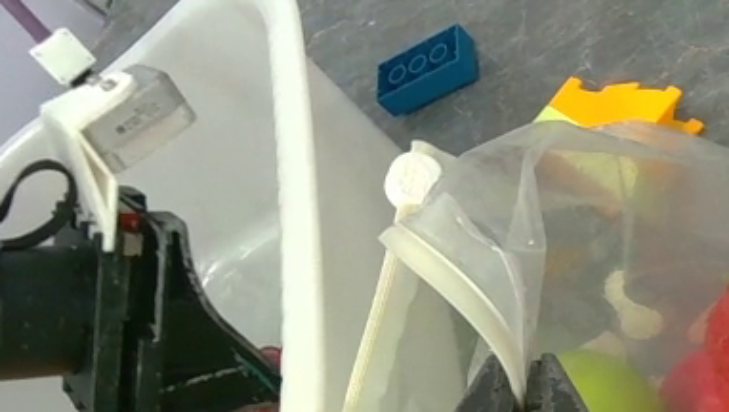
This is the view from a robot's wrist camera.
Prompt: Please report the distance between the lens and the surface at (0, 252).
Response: Somewhere near 34.8 centimetres.

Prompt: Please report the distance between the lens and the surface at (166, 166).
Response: Somewhere near 54.0 centimetres.

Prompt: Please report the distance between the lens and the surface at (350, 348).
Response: Somewhere near 28.3 centimetres.

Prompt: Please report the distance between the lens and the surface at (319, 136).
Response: Somewhere near 33.4 centimetres.

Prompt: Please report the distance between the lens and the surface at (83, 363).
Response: Somewhere near 35.8 centimetres.

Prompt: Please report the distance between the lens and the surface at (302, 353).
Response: Somewhere near 27.1 centimetres.

